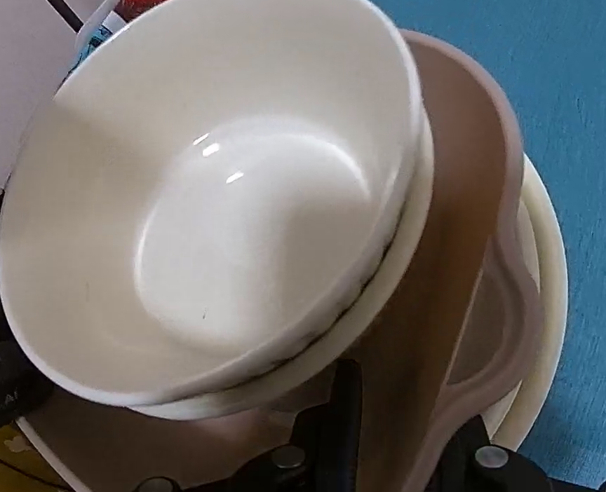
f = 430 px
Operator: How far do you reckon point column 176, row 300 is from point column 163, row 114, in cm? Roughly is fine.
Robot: I'd say 6 centimetres.
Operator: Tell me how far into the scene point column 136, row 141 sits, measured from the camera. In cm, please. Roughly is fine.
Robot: It's roughly 13 centimetres from the lens.
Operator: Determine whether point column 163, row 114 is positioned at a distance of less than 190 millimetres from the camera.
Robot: Yes
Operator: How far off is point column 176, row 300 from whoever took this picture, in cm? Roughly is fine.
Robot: Roughly 12 centimetres from the viewpoint.
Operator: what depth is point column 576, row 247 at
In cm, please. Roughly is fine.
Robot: 15 centimetres.
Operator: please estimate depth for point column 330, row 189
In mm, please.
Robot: Close to 122 millimetres.
